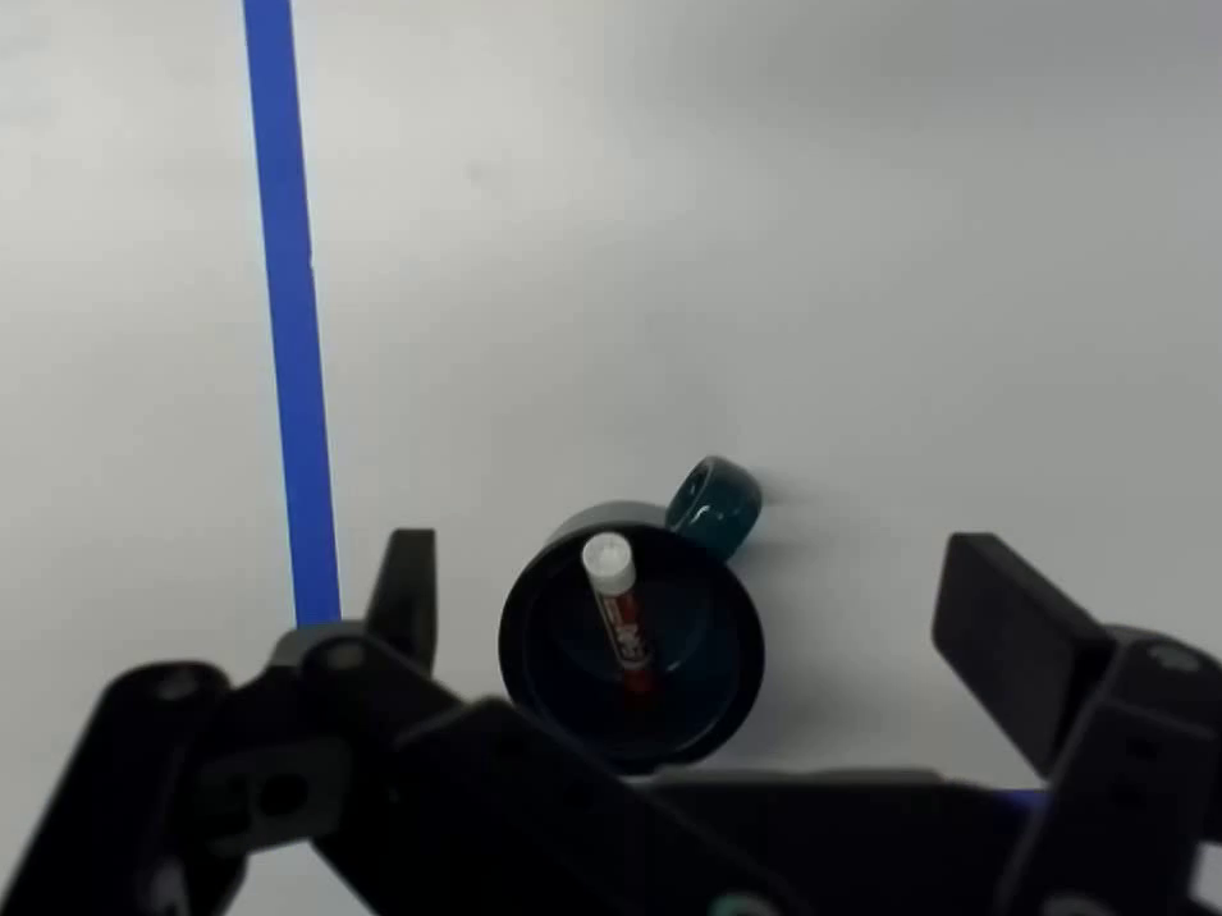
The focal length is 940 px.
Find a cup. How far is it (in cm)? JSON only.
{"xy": [704, 633], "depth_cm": 42.6}
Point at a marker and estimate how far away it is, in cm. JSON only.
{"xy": [619, 610], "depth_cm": 36.9}
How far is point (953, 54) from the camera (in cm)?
41.3
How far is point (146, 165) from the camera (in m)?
0.462
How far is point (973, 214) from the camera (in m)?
0.419
